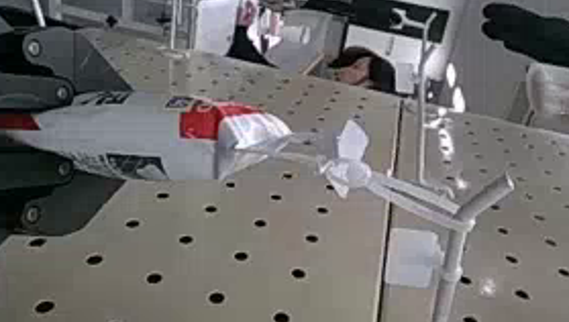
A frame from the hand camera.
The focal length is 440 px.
**Question:** Please estimate how far the spot at <131, 245> lies from the spot at <457, 215>. Give it in metres. Number only.
**Answer:** 0.163

**Question:** Check whether the distance from the camera to the spot at <535, 162> is below 0.2 meters.
**Answer:** no

**Question:** Which is closer to where the photo was taken from, the spot at <337, 109> or the spot at <131, 245>?
**Answer:** spot at <131, 245>

**Question:** Give the depth of the spot at <176, 90> relative to the camera. Give it in metres. Number only.
**Answer:** 0.409

**Question:** How far does the camera sit from the spot at <270, 172> in metres? Number only.
**Answer:** 0.302

**Question:** What is the depth value of the spot at <457, 215> in metres? Number only.
**Answer:** 0.108

